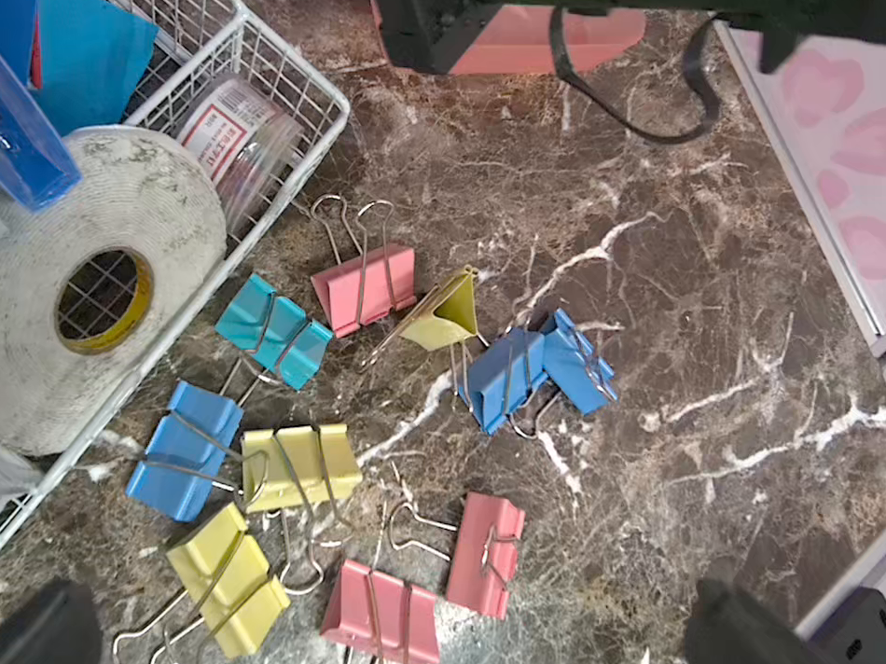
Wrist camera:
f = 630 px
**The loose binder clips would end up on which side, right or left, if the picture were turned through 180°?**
right

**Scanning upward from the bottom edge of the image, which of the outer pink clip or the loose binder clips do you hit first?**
the outer pink clip

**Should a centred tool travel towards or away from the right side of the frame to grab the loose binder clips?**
away from

